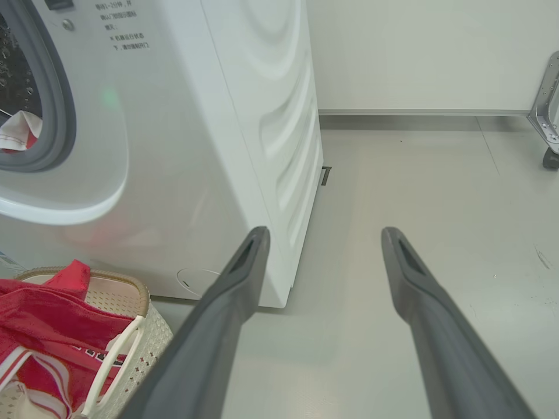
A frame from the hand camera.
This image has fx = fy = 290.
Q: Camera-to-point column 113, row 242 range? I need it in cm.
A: It's about 41.9 cm away.
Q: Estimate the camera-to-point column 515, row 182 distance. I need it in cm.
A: Somewhere near 61.8 cm.
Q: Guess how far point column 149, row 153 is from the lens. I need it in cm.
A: Estimated at 28.5 cm.
